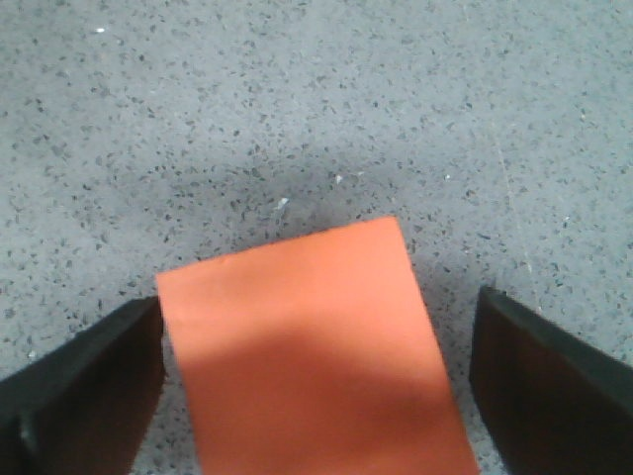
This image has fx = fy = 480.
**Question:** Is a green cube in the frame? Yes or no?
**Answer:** No

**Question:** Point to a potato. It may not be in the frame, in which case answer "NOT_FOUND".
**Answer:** NOT_FOUND

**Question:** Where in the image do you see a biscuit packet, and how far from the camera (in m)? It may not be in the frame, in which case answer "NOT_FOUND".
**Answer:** NOT_FOUND

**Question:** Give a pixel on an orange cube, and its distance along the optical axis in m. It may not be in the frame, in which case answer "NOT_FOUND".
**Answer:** [308, 337], 0.11 meters

